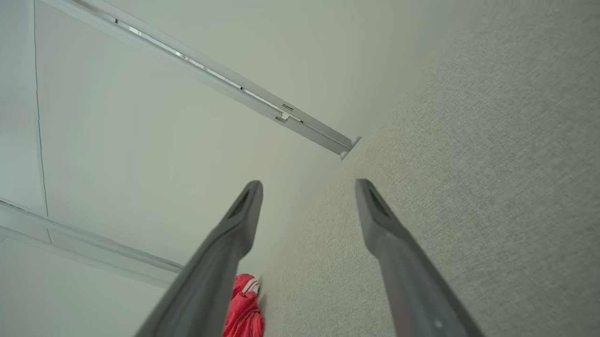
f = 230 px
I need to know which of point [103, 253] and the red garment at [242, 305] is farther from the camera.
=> point [103, 253]
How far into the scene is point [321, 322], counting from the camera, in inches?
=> 11.5
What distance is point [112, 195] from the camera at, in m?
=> 1.008
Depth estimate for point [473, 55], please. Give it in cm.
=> 26.5
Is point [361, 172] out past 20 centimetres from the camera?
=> Yes
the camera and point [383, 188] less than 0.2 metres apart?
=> No
